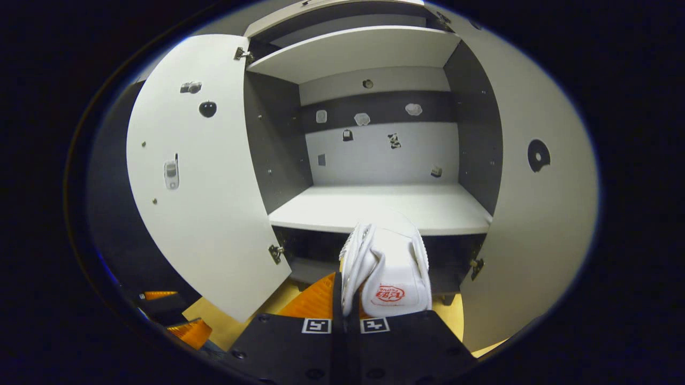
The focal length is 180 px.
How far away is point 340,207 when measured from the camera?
1.274 feet

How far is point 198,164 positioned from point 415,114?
0.535 m

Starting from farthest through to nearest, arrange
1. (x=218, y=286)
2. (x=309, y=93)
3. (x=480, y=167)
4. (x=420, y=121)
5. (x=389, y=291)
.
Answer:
(x=309, y=93) > (x=420, y=121) > (x=480, y=167) > (x=218, y=286) > (x=389, y=291)

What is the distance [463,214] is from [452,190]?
0.481 feet

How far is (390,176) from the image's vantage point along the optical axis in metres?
0.517

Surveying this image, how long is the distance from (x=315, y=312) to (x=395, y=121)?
0.516 meters

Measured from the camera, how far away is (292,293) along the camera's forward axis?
18.24 inches

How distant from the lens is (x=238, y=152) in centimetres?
28.2

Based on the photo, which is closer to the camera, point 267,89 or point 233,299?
point 233,299

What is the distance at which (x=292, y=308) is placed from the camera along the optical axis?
81mm

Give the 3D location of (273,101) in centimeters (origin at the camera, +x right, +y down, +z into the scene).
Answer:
(-18.8, -28.9, 36.5)

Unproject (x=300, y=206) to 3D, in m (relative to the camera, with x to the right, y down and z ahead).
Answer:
(-0.107, 0.027, 0.419)

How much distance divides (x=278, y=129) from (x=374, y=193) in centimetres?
32.7

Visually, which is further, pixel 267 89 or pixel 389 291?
pixel 267 89

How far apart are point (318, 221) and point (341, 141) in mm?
319

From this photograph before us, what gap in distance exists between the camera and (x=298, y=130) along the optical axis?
0.500 m

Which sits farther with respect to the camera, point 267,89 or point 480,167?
point 267,89

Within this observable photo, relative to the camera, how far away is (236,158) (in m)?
0.277

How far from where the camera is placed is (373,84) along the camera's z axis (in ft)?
1.329

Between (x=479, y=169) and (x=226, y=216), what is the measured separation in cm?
52.1

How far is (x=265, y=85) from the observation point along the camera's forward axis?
32.1cm

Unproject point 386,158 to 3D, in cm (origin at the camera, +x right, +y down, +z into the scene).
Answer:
(13.1, -13.2, 49.8)

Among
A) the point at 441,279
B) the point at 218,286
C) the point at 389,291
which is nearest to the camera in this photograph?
the point at 389,291
